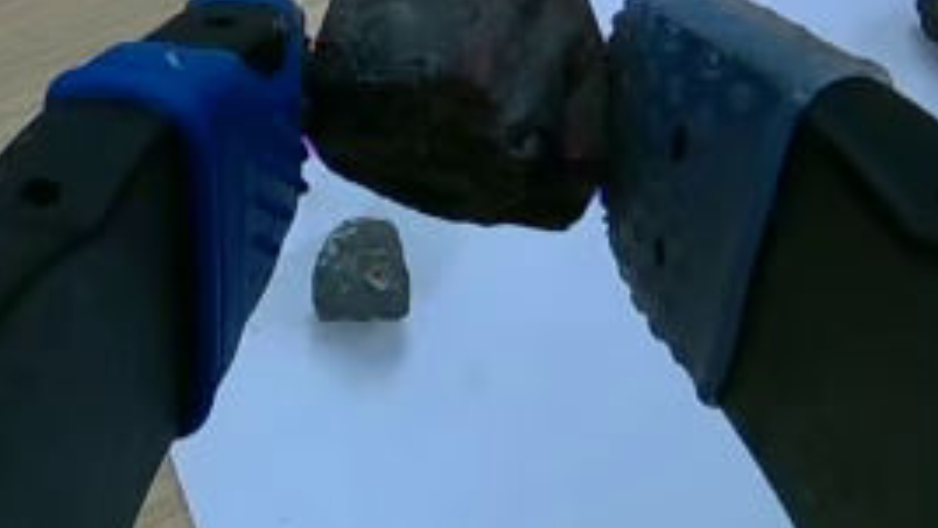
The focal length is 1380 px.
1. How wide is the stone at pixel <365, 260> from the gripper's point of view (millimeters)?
Something like 19 millimeters.
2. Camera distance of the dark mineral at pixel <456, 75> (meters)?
I'd estimate 0.129 meters.
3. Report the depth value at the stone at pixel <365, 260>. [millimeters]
298 millimeters or so.
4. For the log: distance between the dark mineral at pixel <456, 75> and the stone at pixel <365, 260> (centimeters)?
Approximately 17.4 centimeters.
